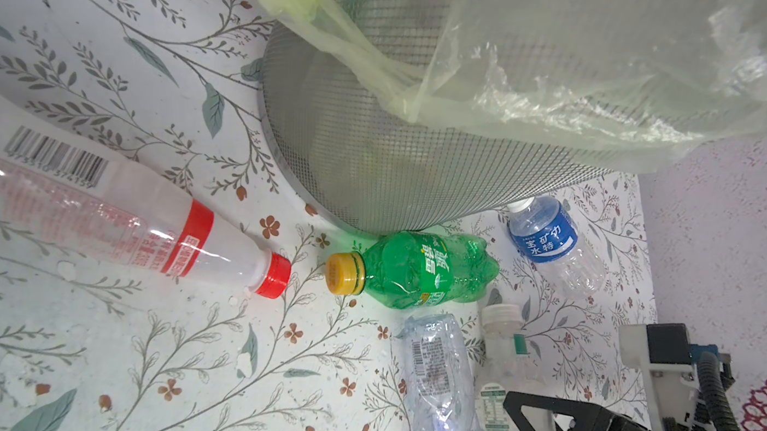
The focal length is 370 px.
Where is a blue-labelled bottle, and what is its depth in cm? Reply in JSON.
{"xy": [544, 232], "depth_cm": 41.4}
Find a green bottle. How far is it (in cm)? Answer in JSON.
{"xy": [416, 269], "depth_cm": 28.8}
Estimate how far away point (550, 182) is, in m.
0.194
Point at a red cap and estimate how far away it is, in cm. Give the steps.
Pixel: (274, 283)
Edge pixels: (267, 297), (284, 257)
Size in pixels = sqrt((284 - 267)^2 + (297 - 257)^2) = 43 px
Physical size ≈ 2.9 cm
Distance = focal length * physical size / size in pixels = 370 * 2.9 / 43 = 25.0 cm
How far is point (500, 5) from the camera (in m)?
0.111
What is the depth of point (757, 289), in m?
0.592
